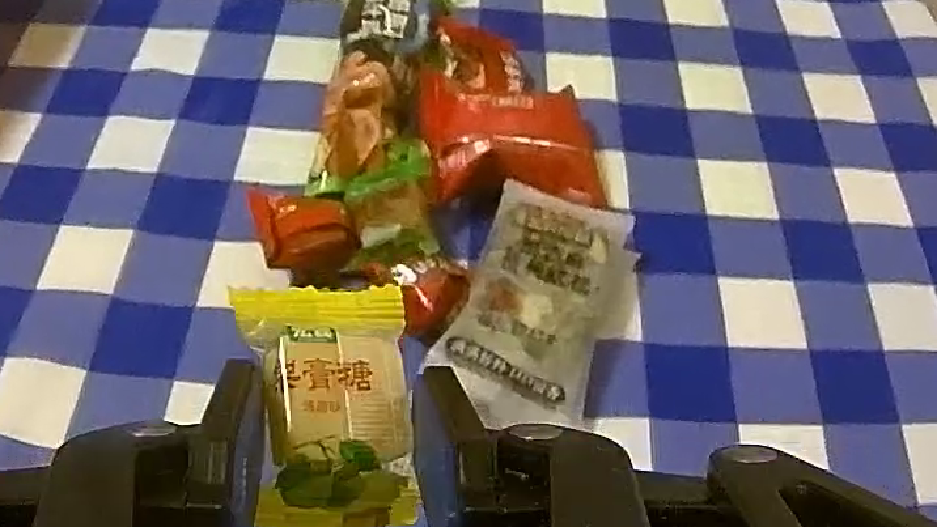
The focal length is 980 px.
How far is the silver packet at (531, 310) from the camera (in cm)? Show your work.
Physical size ≈ 4.0 cm
Endpoints: (469, 288), (602, 335)
Size in pixels = √((602 - 469)² + (335 - 288)²) = 141 px
Distance = focal length × physical size / size in pixels = 980 × 4.0 / 141 = 27.8 cm
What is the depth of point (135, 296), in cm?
29.9
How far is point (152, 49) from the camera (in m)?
0.390
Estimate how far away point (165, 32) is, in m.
0.398
